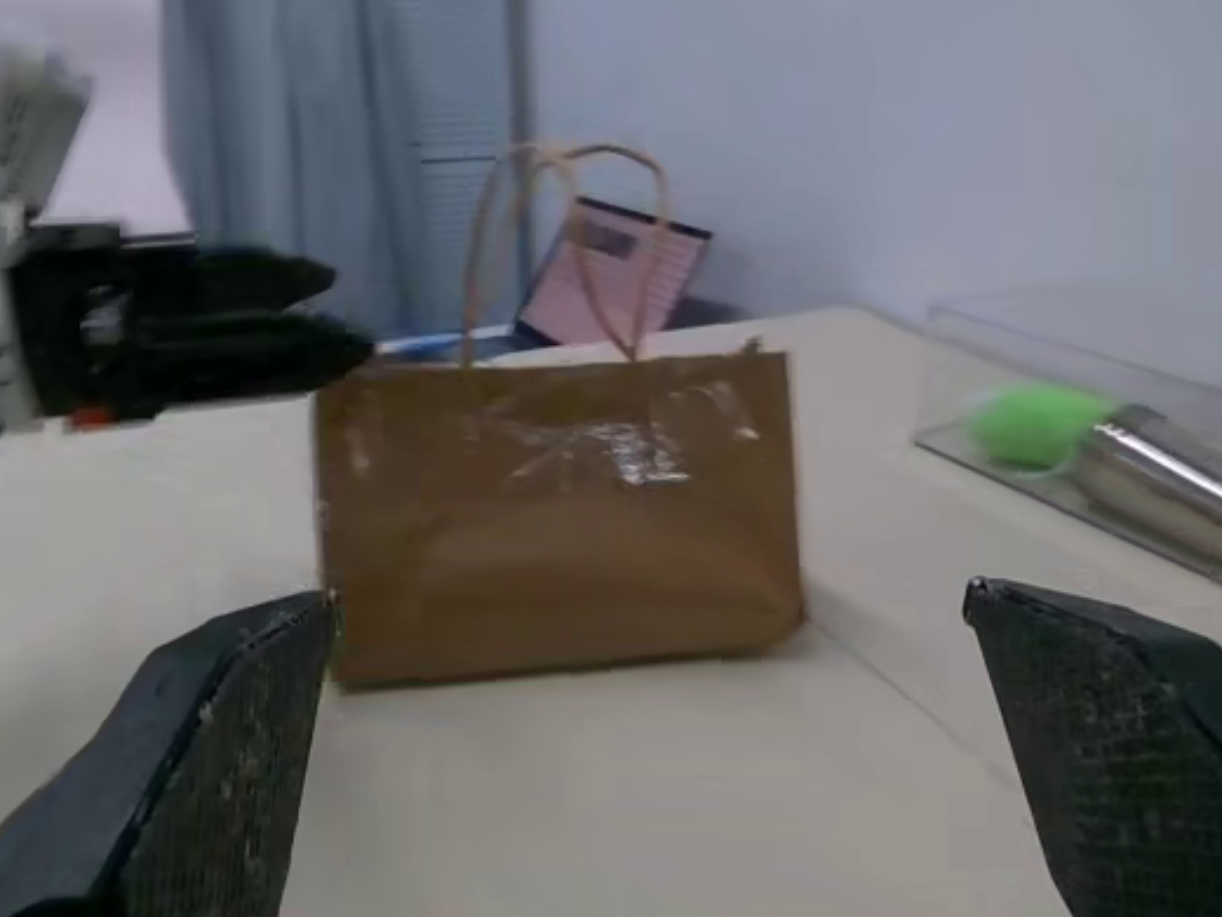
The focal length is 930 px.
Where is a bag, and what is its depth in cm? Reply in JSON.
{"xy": [595, 513], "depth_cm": 37.7}
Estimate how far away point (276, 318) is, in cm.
28.3
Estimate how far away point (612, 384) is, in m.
0.377
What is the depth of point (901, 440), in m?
0.599
